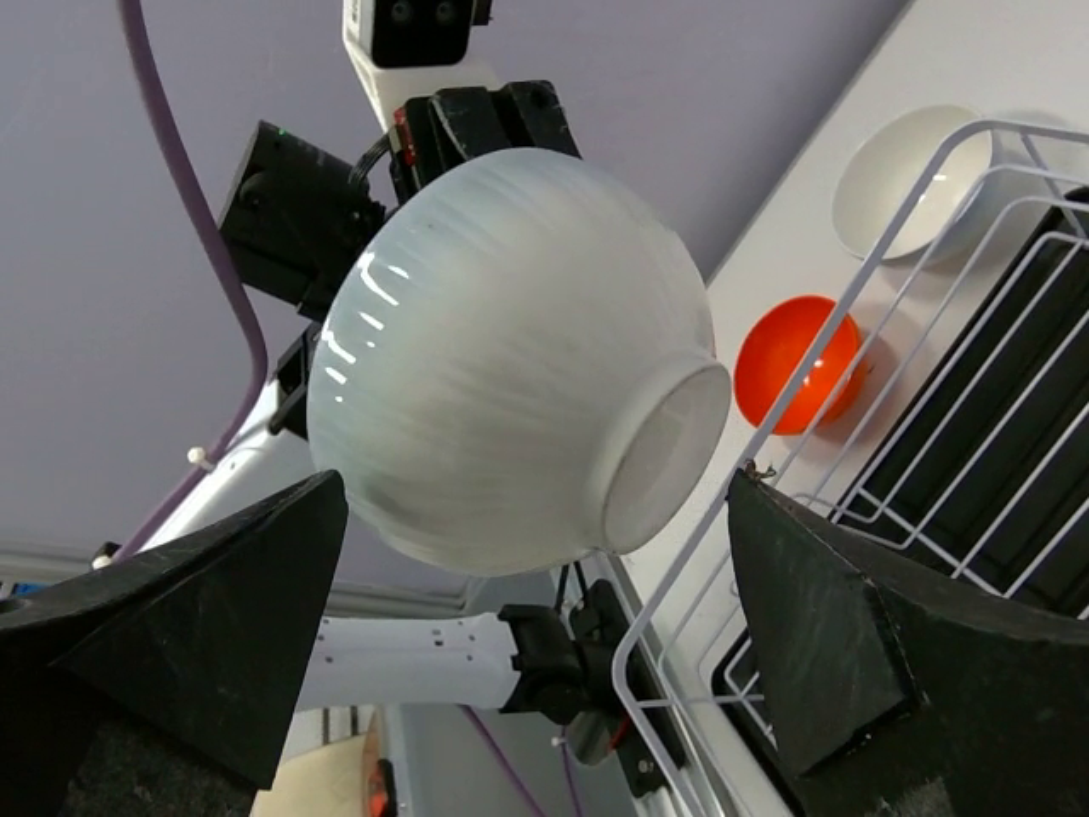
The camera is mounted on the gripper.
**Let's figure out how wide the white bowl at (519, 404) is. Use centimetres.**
10

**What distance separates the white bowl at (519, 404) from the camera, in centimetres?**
14

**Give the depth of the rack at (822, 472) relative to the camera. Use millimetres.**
523

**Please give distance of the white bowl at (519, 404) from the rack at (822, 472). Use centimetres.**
44

